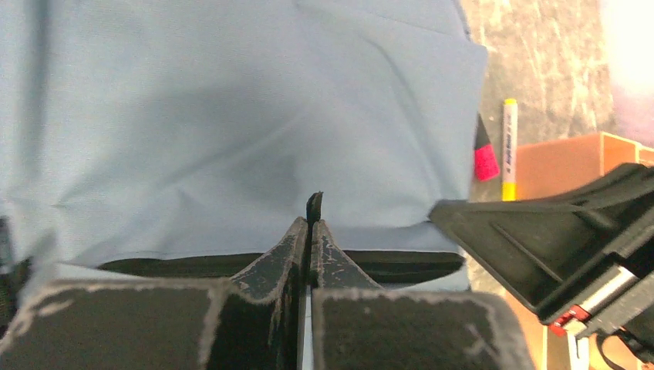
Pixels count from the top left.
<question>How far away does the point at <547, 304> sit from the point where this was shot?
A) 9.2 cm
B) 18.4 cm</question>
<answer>B</answer>
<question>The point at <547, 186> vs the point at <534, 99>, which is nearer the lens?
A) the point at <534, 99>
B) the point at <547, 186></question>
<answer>B</answer>
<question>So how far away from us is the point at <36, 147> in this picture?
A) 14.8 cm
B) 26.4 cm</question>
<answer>A</answer>
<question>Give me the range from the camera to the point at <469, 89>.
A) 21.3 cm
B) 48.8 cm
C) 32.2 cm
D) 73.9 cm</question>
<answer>A</answer>
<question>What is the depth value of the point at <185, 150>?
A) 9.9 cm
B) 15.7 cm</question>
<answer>B</answer>
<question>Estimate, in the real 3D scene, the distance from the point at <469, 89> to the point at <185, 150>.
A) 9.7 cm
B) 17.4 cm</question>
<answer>B</answer>
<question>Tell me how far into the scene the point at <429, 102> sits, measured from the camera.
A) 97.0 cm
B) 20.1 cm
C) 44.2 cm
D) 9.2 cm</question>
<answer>B</answer>
